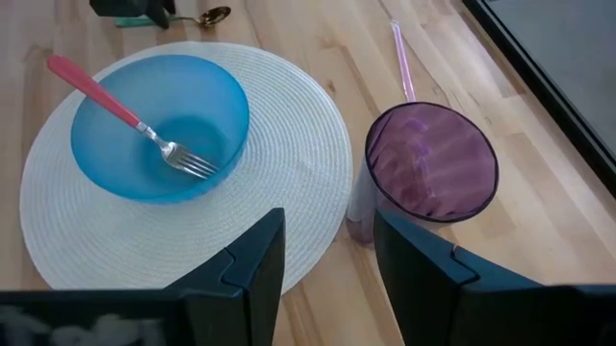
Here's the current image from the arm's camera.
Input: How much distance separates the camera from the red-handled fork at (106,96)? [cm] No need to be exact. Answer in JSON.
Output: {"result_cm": 32}
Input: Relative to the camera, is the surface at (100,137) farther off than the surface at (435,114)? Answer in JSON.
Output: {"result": true}
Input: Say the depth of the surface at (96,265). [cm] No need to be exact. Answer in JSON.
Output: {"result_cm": 31}
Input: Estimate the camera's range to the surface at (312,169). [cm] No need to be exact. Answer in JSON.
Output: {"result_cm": 37}
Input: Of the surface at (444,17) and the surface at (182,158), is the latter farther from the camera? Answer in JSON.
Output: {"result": false}
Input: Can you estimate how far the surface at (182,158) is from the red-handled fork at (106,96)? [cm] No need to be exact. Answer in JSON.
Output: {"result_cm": 10}
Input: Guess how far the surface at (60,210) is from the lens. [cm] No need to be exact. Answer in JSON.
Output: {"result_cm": 33}
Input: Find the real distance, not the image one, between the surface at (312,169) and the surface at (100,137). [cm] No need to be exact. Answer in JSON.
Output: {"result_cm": 23}
